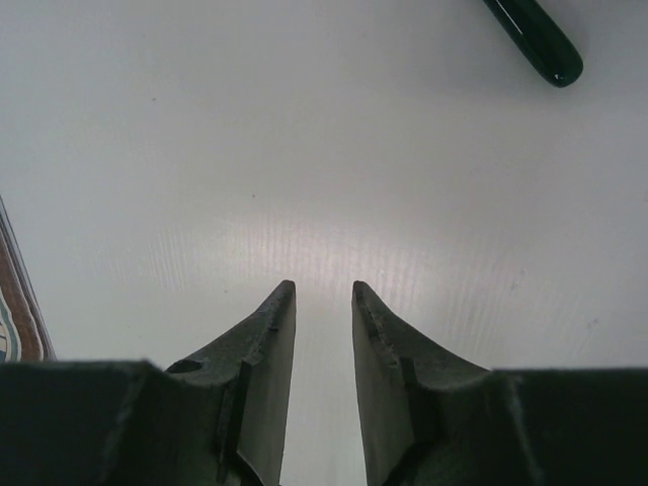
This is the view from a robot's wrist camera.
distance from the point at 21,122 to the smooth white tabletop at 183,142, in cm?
Around 13.3 cm.
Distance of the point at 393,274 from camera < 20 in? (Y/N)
Y.
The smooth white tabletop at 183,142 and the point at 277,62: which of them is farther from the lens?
The smooth white tabletop at 183,142.
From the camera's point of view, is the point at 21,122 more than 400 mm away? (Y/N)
N.
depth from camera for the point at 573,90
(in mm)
Around 175 mm.
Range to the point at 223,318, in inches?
Around 11.9 in.
